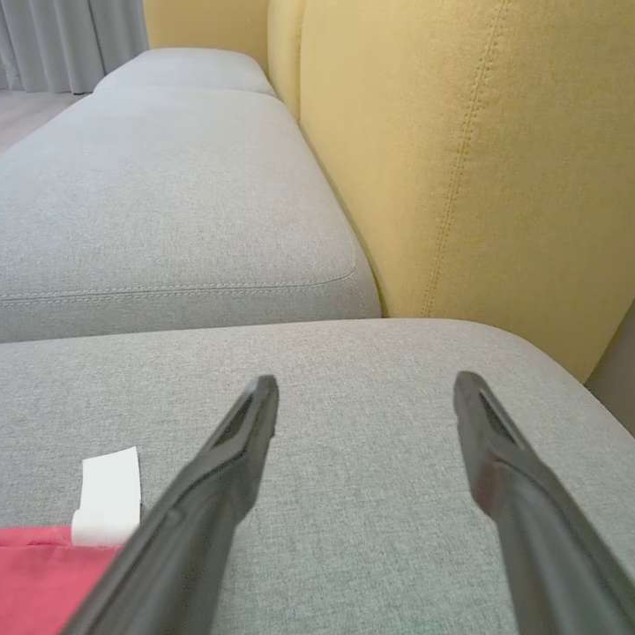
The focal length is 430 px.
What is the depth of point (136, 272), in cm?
43.3
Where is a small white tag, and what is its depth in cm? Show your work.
Pixel: (105, 519)
Endpoints: (81, 496), (140, 496)
Span in the image = 140 − 81 = 59 px
Actual span ≈ 2.7 cm
Depth = focal length × actual span ÷ span in the image = 430 × 2.7 ÷ 59 = 19.7 cm
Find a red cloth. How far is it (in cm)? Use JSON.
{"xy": [3, 580], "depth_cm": 16.2}
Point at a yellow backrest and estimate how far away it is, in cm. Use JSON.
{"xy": [512, 120], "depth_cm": 36.3}
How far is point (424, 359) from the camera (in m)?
0.328
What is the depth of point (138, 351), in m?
0.304
